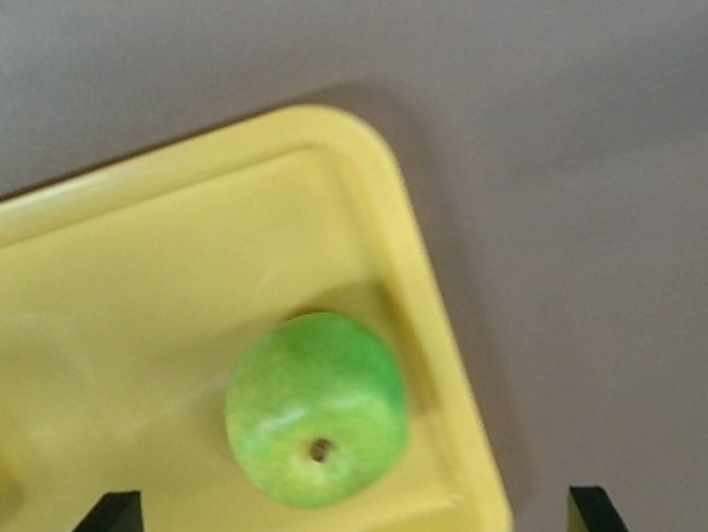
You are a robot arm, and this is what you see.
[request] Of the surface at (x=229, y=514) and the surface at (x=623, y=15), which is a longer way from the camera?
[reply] surface at (x=229, y=514)
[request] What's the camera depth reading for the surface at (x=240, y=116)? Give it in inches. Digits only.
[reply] 12.2
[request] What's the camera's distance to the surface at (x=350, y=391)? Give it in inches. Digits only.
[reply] 11.4
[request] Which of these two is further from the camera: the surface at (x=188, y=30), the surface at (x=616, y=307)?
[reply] surface at (x=616, y=307)
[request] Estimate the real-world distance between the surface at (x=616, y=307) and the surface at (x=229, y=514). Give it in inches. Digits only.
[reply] 9.1
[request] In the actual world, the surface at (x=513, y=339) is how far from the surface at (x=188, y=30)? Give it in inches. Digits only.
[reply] 8.1
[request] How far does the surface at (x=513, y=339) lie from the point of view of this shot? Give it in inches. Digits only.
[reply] 14.0
